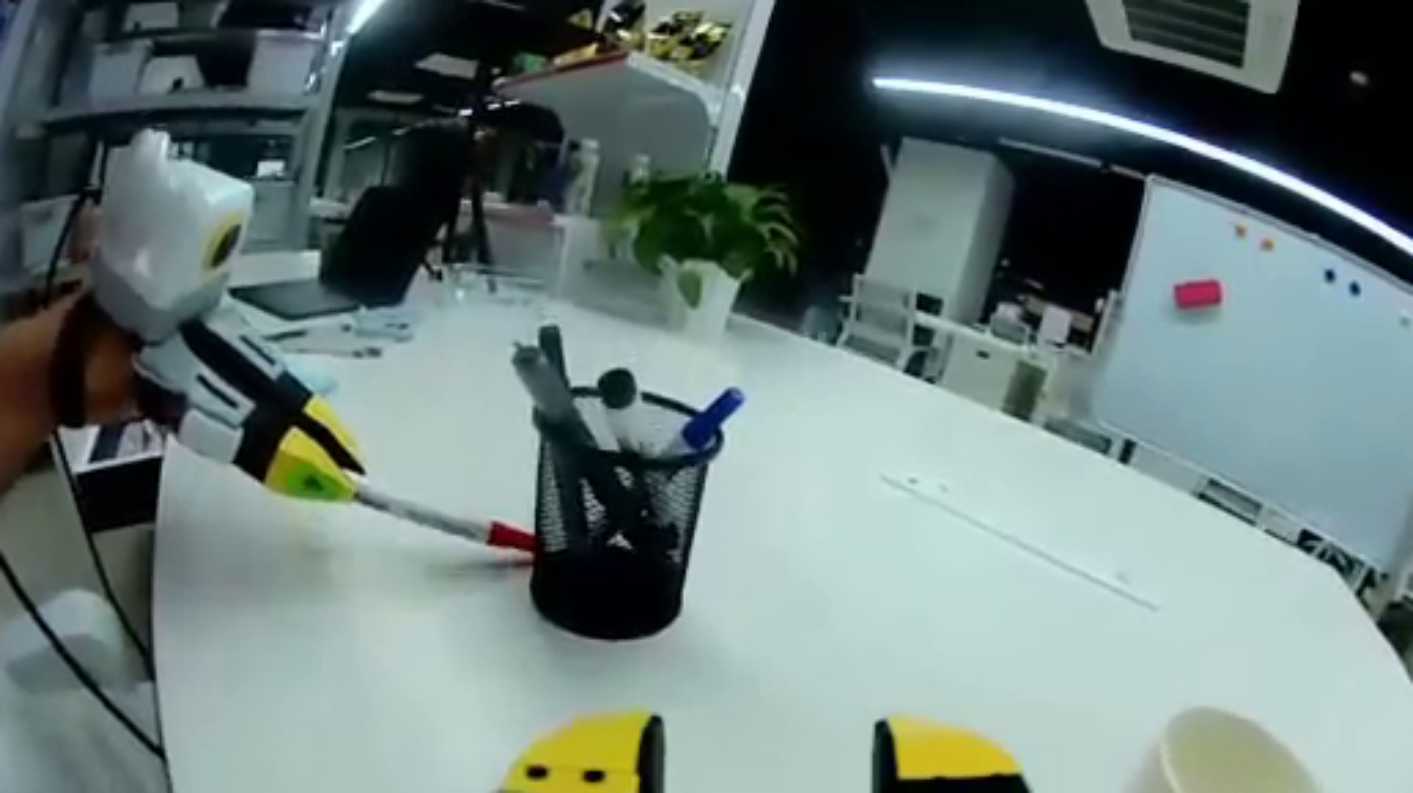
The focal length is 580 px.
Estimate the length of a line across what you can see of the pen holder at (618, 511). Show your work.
Physical span ≈ 7.2 cm
Edges: (535, 522), (690, 543)
Apparent span = √((690 − 535)² + (543 − 522)²) = 156 px
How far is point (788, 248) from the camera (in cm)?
109.1
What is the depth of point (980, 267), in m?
5.352
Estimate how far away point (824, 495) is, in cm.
49.1
